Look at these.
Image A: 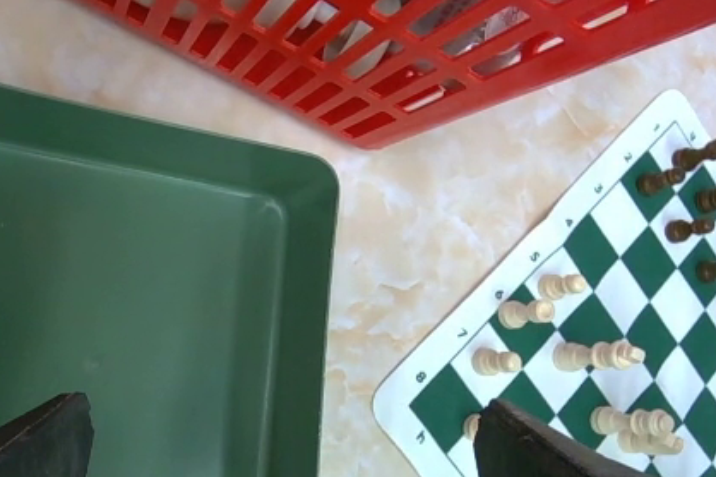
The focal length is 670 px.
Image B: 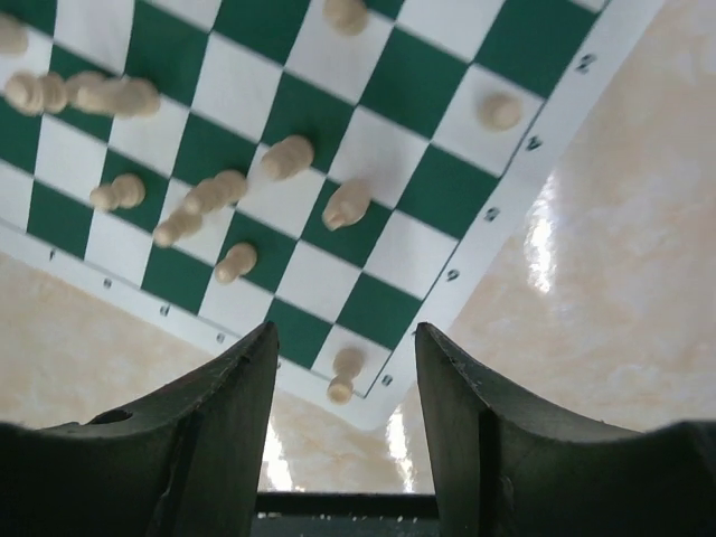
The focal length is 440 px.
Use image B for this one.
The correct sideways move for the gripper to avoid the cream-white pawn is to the right.
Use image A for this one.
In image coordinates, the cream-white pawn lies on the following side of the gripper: right.
